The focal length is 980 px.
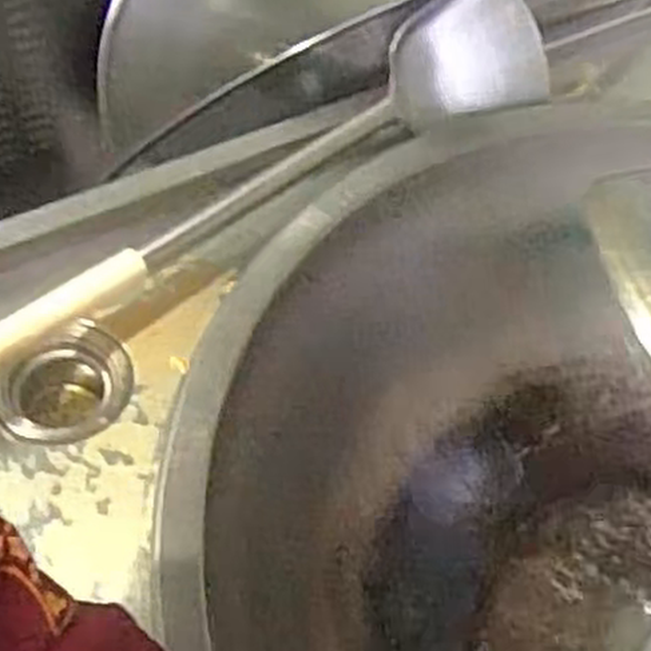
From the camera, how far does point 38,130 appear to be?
153.9cm

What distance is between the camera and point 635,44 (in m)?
1.098

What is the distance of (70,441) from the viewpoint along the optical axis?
0.725 m

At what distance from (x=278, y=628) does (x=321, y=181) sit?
376mm

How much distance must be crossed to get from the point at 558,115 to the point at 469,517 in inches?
15.31

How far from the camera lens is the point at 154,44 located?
1650 millimetres

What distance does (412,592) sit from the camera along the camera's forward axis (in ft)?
2.966

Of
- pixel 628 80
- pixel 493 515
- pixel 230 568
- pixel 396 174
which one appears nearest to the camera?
pixel 230 568

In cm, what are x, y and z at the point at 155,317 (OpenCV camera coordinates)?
(-14.3, -0.7, 81.3)

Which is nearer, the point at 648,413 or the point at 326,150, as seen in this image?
the point at 326,150

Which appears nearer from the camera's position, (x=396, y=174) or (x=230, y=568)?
(x=230, y=568)

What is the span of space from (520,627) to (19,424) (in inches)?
19.18

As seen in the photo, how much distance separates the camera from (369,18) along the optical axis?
0.924 metres

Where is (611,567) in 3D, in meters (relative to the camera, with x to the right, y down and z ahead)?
(0.271, 0.230, 0.952)

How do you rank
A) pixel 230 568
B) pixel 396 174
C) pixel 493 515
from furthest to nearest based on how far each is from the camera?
1. pixel 493 515
2. pixel 396 174
3. pixel 230 568

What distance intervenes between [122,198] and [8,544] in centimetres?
44.9

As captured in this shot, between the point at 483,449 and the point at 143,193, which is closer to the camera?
the point at 143,193

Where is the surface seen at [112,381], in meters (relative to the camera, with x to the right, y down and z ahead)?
(-0.169, 0.044, 0.768)

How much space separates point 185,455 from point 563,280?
454 millimetres

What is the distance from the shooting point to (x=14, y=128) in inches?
58.82

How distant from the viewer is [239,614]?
0.768 m

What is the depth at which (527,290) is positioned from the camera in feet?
3.144

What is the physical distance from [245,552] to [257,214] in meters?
0.282
